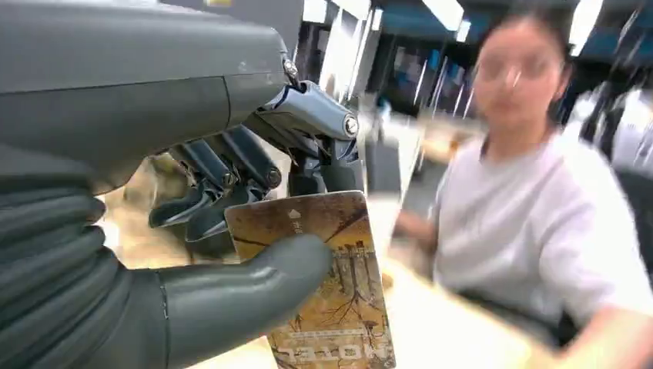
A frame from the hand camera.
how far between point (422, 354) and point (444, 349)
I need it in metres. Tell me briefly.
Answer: approx 0.03 meters
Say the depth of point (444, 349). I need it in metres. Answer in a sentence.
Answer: It's roughly 0.35 meters from the lens.
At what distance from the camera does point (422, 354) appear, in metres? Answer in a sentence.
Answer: I'd estimate 0.34 meters.
